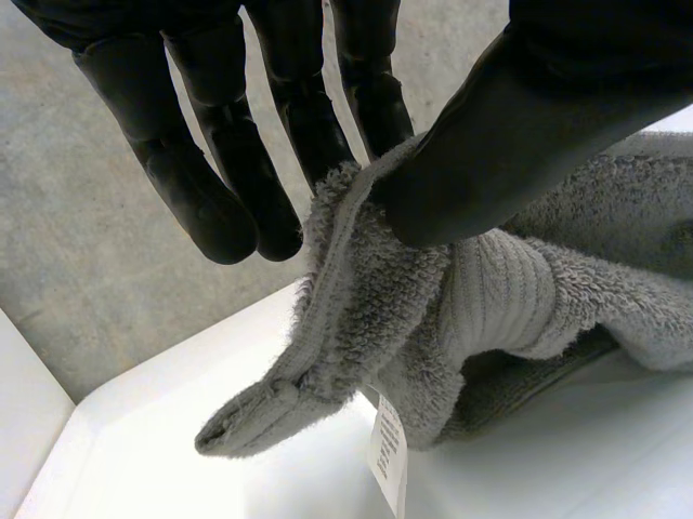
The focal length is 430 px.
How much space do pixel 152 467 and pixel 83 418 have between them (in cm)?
23.4

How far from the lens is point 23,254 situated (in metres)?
0.564

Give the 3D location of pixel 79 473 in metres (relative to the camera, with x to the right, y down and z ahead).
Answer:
(-0.268, 0.210, 0.421)

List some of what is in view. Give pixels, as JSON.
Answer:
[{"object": "towel", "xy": [368, 314]}, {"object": "white label", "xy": [387, 455]}]

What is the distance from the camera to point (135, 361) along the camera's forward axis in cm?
63.5

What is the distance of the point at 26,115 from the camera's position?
1.747 feet

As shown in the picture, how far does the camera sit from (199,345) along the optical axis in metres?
0.603

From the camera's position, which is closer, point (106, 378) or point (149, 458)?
point (149, 458)

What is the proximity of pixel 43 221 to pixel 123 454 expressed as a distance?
341mm

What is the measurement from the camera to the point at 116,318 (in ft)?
2.025

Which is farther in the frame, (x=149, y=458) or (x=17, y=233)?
(x=17, y=233)

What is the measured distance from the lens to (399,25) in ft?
2.205

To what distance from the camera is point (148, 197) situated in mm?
601

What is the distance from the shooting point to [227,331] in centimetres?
61.0

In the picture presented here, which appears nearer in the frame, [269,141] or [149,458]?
[149,458]

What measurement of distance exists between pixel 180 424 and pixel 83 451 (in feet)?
0.433

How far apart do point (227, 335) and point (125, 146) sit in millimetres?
296

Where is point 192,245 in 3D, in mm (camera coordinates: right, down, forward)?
(-232, -26, 632)
